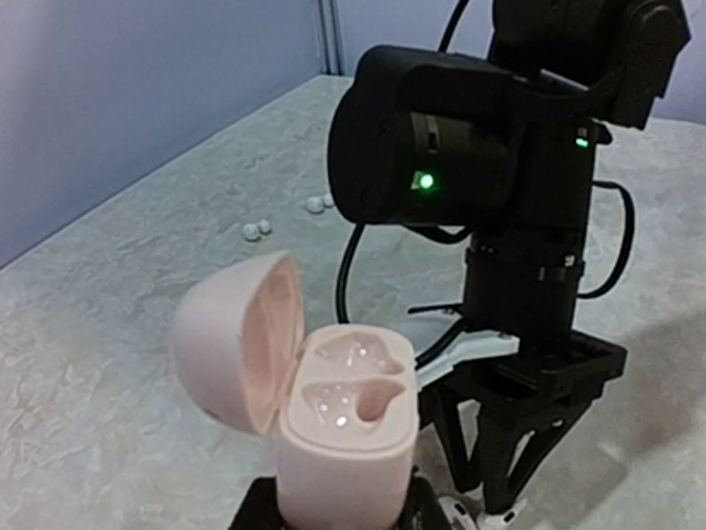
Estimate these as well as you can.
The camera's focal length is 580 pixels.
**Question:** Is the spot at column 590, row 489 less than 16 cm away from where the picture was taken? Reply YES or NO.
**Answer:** NO

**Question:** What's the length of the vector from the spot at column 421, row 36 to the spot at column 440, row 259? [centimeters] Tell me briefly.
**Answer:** Straight line: 53.8 cm.

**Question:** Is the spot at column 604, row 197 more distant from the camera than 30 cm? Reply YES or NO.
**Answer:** YES

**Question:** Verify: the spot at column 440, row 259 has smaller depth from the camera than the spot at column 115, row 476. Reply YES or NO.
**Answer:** NO

